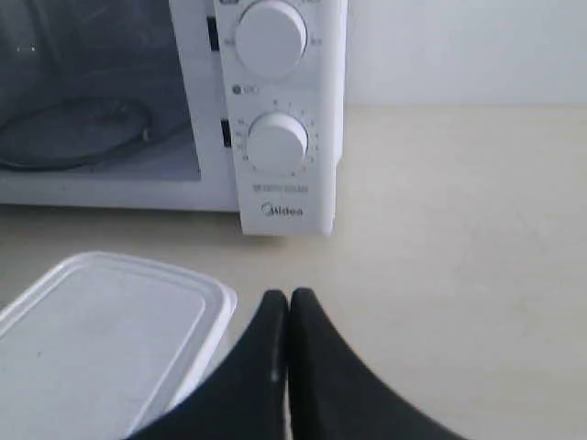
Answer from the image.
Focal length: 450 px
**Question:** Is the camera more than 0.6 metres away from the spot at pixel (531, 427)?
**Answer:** No

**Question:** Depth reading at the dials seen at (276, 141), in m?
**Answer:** 0.332 metres

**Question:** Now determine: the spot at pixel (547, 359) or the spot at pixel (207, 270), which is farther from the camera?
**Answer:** The spot at pixel (207, 270)

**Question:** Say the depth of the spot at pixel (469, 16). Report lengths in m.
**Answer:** 0.578 metres

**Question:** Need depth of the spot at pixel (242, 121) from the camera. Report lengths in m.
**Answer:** 0.337 metres

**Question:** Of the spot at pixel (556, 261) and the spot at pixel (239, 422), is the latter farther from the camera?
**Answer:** No

